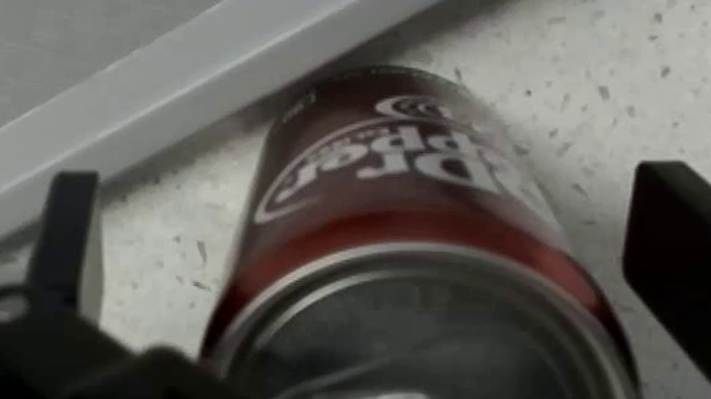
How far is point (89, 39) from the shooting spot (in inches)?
8.28

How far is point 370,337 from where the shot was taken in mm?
133

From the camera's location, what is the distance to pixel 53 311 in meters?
0.109

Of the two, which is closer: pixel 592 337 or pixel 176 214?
pixel 592 337

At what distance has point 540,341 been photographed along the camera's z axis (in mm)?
134

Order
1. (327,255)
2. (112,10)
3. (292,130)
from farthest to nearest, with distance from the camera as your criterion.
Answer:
(112,10), (292,130), (327,255)

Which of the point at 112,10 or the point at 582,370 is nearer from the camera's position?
the point at 582,370

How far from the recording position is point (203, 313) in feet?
0.768

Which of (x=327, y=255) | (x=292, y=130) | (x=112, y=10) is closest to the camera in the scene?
(x=327, y=255)

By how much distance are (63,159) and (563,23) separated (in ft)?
0.360

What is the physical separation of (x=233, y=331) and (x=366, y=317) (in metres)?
0.018

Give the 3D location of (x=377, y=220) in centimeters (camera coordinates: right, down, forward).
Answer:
(0.2, 0.3, 13.4)

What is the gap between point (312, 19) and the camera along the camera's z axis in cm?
19.6

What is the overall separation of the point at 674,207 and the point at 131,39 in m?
0.115

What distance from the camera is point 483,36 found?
214 millimetres

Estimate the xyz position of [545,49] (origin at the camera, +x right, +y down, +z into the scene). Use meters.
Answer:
(0.039, -0.032, 0.215)

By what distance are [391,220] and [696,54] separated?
11.0 centimetres

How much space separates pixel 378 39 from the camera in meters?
0.213

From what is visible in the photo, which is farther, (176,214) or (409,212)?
(176,214)

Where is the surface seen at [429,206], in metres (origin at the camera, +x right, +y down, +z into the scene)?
(0.009, 0.001, 0.136)

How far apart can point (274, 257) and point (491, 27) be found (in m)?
0.098

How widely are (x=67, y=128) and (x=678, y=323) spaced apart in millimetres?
125

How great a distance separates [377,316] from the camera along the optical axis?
0.132 metres
